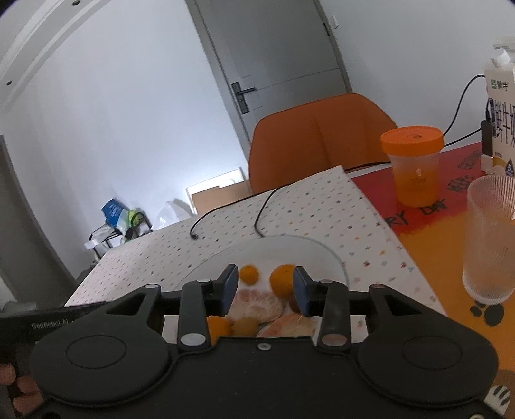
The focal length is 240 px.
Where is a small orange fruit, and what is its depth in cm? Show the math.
Position in the image: (281, 278)
Edge pixels: (279, 297), (283, 264)
Span in the image = sqrt((283 - 279)^2 + (297 - 264)^2) = 33 px
Real span: about 3.5 cm
Depth = focal length * real span / span in the image = 240 * 3.5 / 33 = 25.5 cm
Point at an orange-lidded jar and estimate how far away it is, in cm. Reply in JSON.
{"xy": [414, 149], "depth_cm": 26.9}
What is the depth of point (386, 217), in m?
0.333
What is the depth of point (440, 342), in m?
0.045
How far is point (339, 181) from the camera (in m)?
0.477
